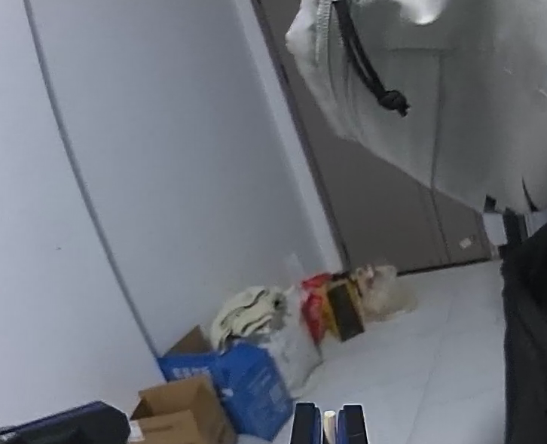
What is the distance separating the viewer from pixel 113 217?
1451mm

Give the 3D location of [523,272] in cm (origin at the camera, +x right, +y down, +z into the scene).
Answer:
(21.6, 3.8, 35.9)

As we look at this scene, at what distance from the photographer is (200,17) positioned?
212.9 cm

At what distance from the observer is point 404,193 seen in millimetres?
2369

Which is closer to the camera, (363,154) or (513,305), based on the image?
(513,305)

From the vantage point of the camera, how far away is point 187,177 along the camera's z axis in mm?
1804

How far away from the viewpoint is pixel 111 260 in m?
1.396

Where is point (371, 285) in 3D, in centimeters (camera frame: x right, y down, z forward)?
(43.5, 27.9, 200.1)

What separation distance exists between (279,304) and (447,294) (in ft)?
2.890

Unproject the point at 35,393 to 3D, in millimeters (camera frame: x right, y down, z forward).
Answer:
(-643, 419, 1047)

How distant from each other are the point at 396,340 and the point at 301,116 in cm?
134.0

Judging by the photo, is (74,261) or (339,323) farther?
(339,323)

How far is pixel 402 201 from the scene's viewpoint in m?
2.390

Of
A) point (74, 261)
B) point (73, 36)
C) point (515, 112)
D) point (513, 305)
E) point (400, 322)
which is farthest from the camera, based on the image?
point (400, 322)

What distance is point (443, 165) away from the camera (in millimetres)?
274

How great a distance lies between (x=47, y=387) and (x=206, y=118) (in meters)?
1.308

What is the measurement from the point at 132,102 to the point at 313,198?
1.238 m

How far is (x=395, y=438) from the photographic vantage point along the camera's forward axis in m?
1.194

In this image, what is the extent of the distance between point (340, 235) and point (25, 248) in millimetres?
1816

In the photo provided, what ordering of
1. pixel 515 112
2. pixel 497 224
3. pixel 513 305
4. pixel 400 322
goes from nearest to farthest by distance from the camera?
pixel 515 112 < pixel 513 305 < pixel 400 322 < pixel 497 224

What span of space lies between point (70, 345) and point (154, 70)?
44.09 inches

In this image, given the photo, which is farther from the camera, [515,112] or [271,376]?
[271,376]

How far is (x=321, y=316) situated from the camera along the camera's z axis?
6.447 feet
